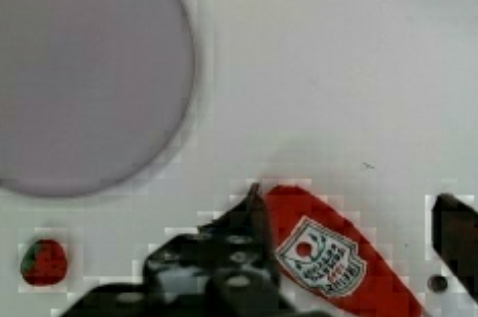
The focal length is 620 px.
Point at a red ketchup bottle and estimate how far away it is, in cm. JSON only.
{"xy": [328, 259], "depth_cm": 52.0}
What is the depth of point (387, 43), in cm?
54.9
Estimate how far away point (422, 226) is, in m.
0.551
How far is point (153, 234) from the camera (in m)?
0.547
